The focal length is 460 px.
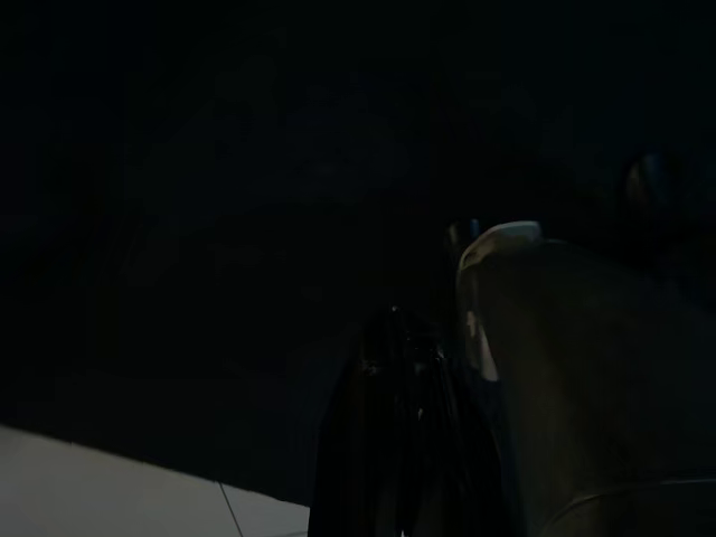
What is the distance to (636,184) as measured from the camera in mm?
542

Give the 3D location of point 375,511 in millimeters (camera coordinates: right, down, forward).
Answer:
(2, 38, 70)

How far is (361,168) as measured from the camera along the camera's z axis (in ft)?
1.862

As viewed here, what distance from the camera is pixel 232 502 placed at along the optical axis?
75.3 centimetres

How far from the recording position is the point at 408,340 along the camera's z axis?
0.303 ft

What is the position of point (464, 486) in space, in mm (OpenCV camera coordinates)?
(15, 33, 69)

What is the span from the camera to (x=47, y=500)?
2.660 ft

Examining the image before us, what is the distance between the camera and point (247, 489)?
74.3 centimetres

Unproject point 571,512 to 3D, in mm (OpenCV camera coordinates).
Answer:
(47, 56, 102)

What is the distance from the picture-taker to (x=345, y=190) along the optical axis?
0.576 meters

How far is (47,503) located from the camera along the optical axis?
81.1 centimetres

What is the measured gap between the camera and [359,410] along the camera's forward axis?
0.081m
